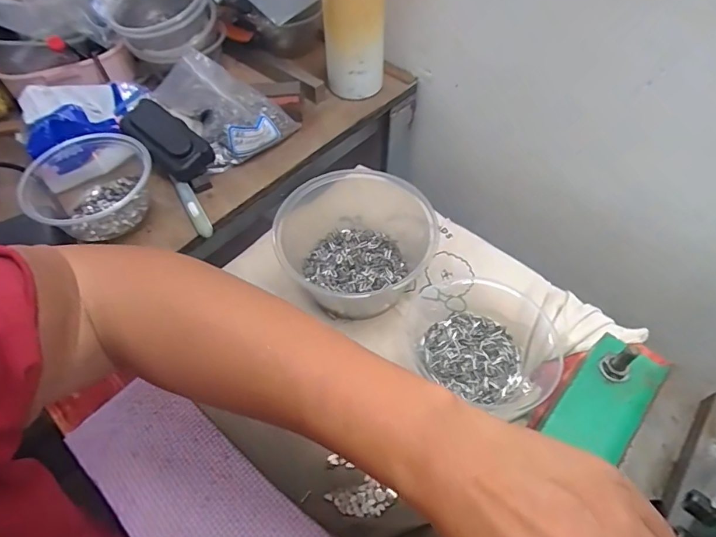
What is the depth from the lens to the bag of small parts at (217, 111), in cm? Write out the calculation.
Edges: (182, 56), (280, 142)
Actual size parallel to the image plane ≈ 14.3 cm
Size in the image = sqrt((280 - 182)^2 + (142 - 56)^2) = 130 px
Focal length ≈ 460 px
Depth = focal length * actual size / size in the image = 460 * 14.3 / 130 = 50.6 cm
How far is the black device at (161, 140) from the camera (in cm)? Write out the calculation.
Edges: (131, 110), (204, 173)
Actual size parallel to the image plane ≈ 10.2 cm
Size in the image = sqrt((204 - 131)^2 + (173 - 110)^2) = 96 px
Depth = focal length * actual size / size in the image = 460 * 10.2 / 96 = 48.9 cm
